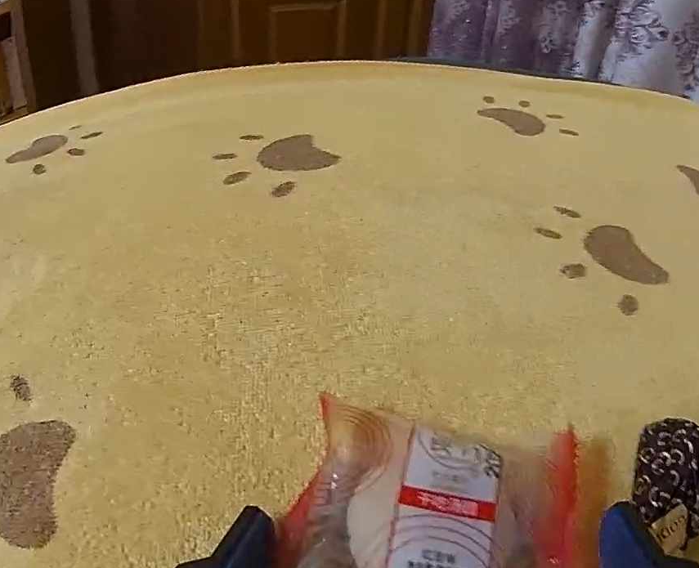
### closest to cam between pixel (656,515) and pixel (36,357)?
pixel (656,515)

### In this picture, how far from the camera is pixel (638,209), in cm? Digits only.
23.4

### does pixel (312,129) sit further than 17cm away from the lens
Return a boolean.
true

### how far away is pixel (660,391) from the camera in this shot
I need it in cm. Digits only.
14.6

